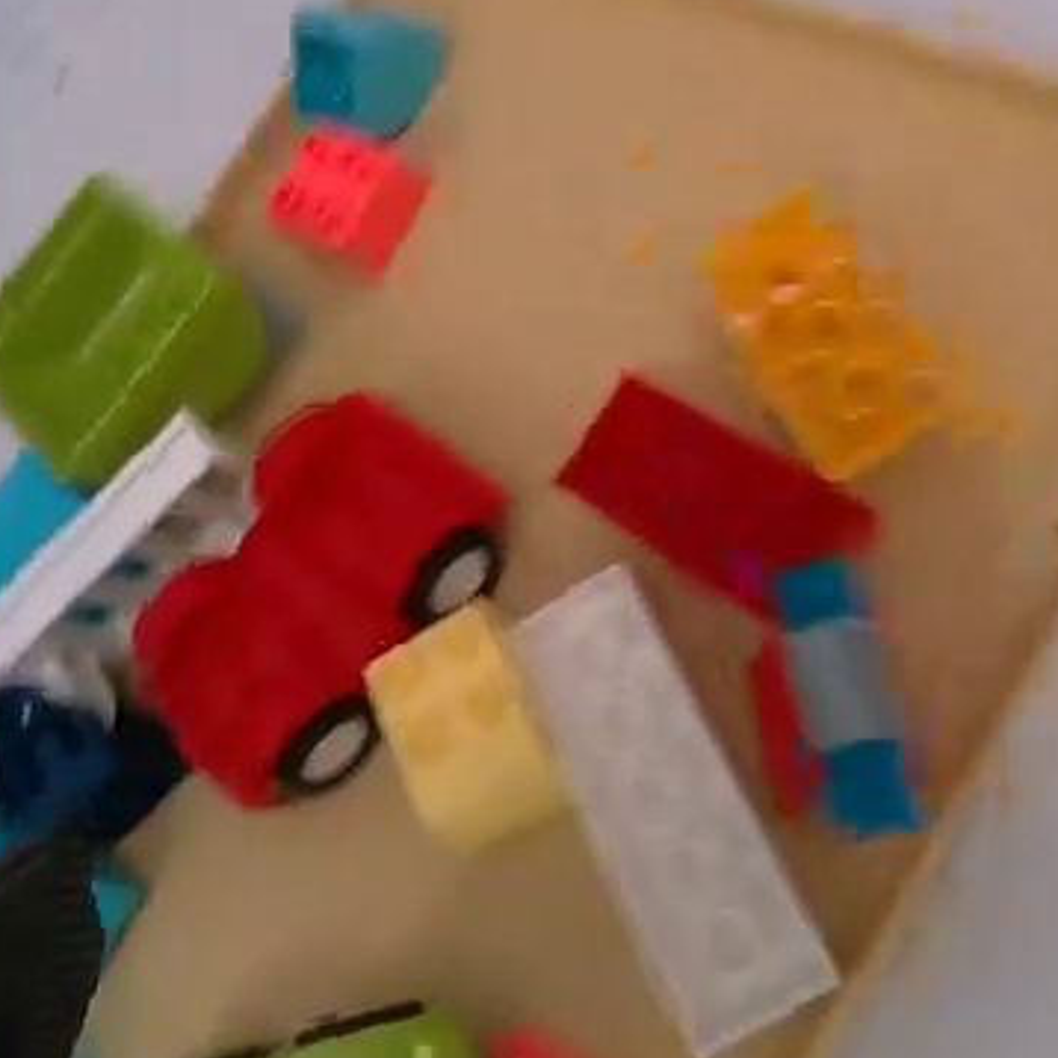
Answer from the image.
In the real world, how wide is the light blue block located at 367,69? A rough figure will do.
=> 4 cm.
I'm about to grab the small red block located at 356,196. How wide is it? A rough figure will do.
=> 4 cm.
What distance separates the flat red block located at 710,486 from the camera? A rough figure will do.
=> 25 cm.
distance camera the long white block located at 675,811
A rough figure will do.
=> 23 cm.
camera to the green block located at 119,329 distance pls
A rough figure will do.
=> 30 cm.
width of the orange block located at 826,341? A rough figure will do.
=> 4 cm.
